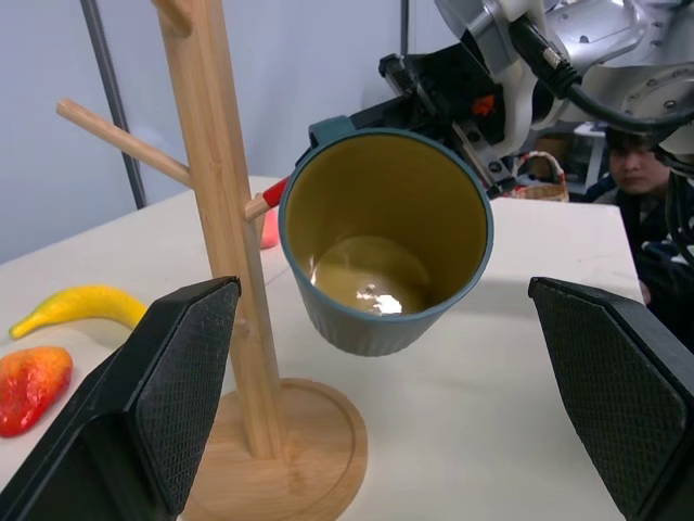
### need distance the person at (639,174) to the point at (673,354)
121.4 cm

### depth from camera for the yellow toy banana at (76,306)
43.9 cm

### Roughly how far is the yellow toy banana at (76,306) from the point at (220,478) in the actual scene?
28.5 cm

### The point at (222,444) is it farther from camera than the point at (589,274)? Write 1 for yes and 0 for no.
0

### the point at (396,415) or the person at (639,174) nearer to camera
the point at (396,415)

### The point at (220,325) to the point at (396,415), how far?
24.9 cm

### What's the camera's distance to the point at (359,473)?
26.1 cm

